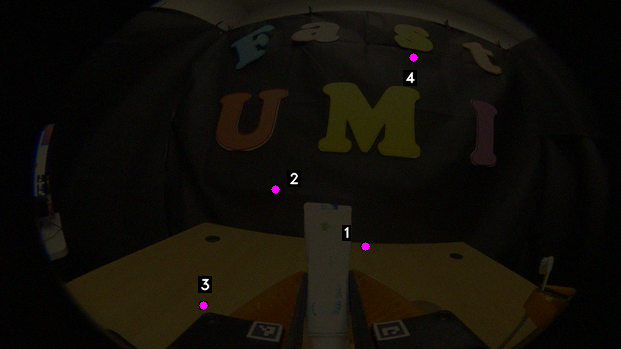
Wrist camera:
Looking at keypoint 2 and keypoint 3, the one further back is keypoint 2.
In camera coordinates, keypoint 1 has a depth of 54.3cm.
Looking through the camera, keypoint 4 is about 58.5cm away.
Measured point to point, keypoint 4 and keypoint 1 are 86.1cm apart.
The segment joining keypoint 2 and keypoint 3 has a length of 46.9cm.
